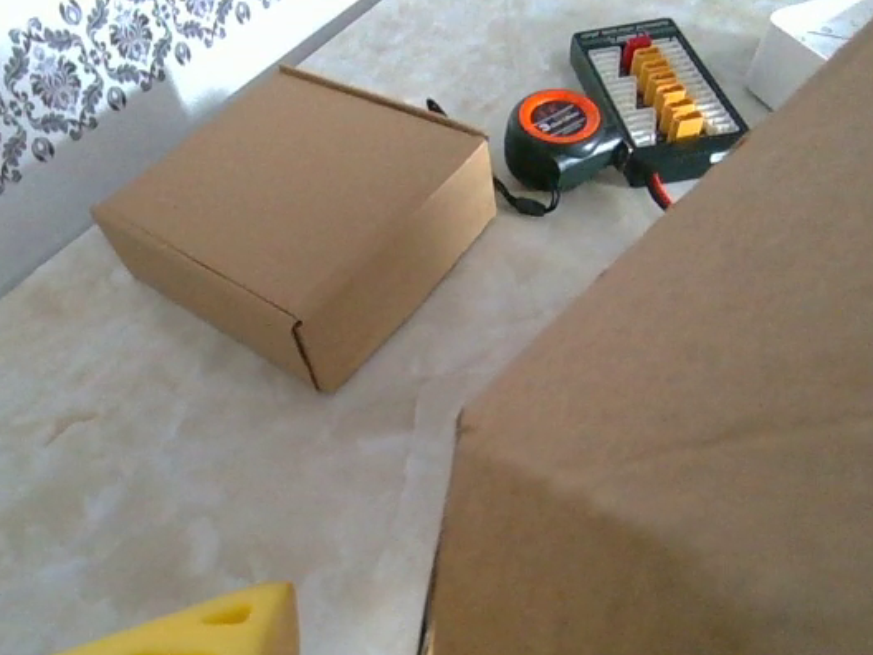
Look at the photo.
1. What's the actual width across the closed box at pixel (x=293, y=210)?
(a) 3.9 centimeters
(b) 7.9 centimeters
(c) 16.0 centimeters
(c)
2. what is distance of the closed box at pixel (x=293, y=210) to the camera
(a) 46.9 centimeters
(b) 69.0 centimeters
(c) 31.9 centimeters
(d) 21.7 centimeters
(c)
